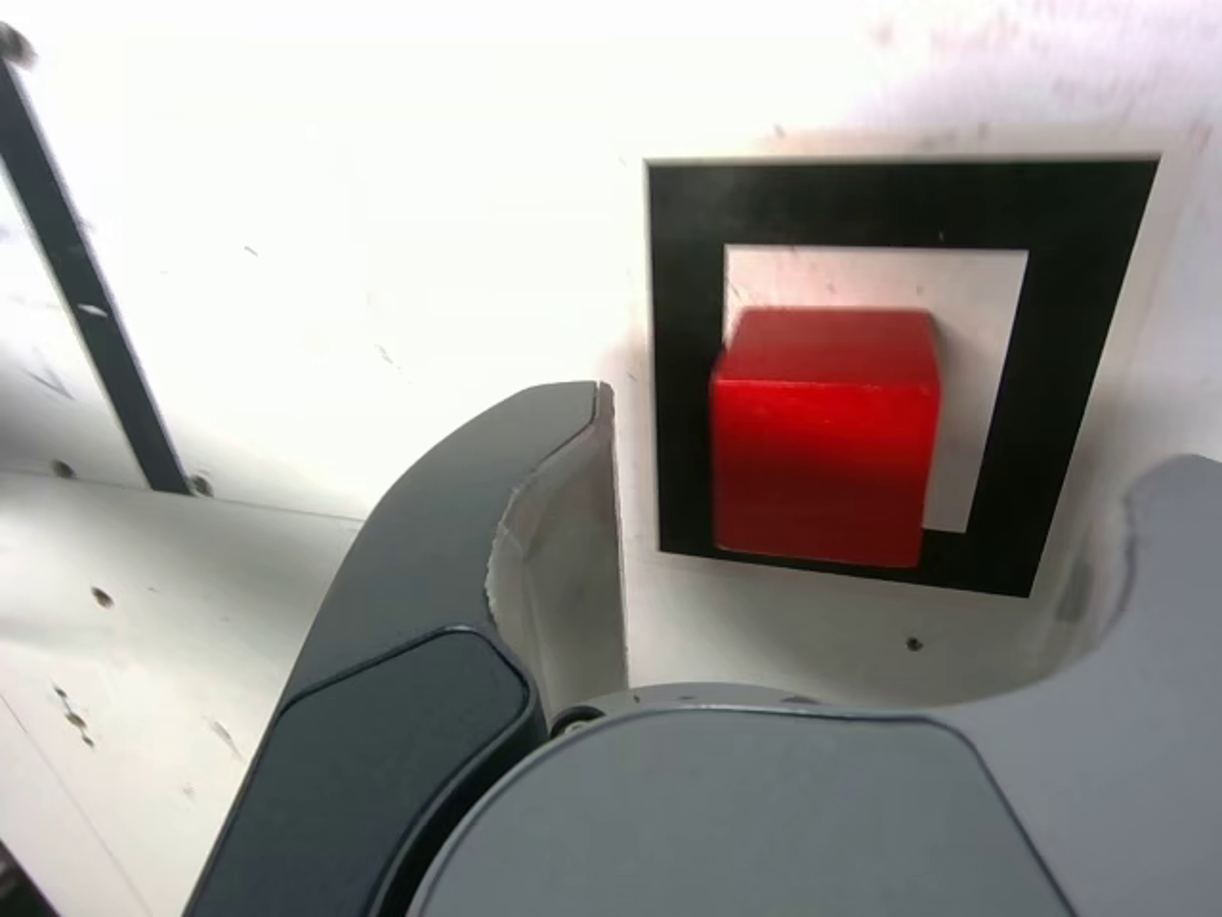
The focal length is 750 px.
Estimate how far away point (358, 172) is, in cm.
18.2
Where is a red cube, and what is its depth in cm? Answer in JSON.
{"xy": [825, 392], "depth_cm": 13.5}
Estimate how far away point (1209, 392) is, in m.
0.153
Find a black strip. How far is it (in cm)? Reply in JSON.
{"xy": [41, 190], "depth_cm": 21.3}
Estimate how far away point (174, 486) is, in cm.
26.4
